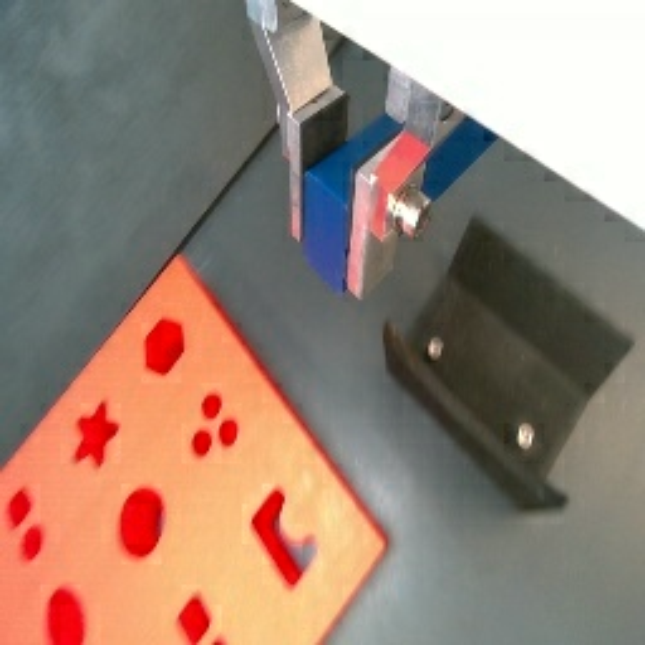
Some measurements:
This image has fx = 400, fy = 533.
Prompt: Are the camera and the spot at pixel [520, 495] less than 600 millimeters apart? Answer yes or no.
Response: yes

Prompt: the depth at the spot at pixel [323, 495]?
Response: 250 millimeters.

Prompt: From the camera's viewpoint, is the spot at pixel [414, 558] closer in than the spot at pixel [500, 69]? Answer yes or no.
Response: no

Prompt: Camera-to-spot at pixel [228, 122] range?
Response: Looks like 377 millimeters.

